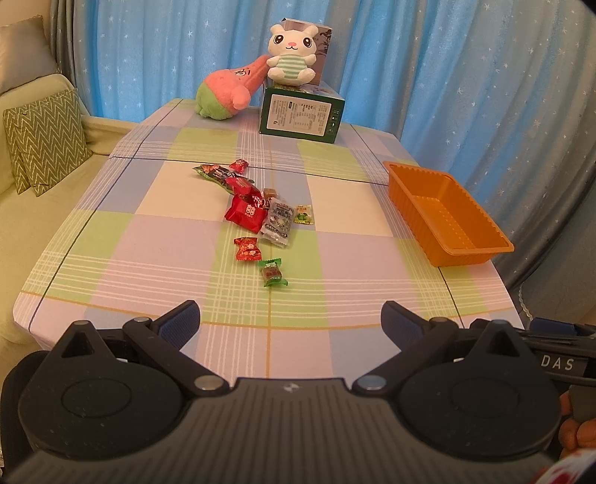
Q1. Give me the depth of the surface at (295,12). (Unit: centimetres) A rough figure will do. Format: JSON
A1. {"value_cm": 76}

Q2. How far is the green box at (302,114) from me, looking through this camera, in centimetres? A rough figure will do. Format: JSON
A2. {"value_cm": 66}

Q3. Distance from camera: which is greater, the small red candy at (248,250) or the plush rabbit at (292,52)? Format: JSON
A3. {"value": "plush rabbit"}

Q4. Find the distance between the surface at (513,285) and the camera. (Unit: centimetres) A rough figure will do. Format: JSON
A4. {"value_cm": 117}

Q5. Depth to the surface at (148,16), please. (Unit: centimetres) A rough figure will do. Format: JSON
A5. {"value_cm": 79}

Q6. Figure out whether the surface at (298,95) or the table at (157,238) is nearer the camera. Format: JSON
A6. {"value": "table at (157,238)"}

